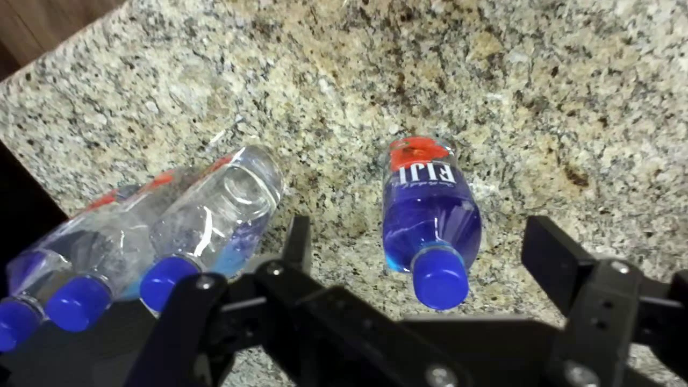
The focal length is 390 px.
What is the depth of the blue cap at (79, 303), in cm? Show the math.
Real size ≈ 3.0 cm
Opposite edges: (61, 287), (97, 319)
Size in the image = √((97 - 61)² + (319 - 287)²) = 48 px
Depth = focal length · real size / size in the image = 390 · 3.0 / 48 = 24.4 cm
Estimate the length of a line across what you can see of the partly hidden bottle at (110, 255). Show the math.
Real size ≈ 17.5 cm
Opposite edges: (52, 320), (191, 167)
Size in the image = √((191 - 52)² + (320 - 167)²) = 207 px
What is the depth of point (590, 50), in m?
0.320
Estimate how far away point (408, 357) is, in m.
0.074
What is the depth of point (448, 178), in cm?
27.0
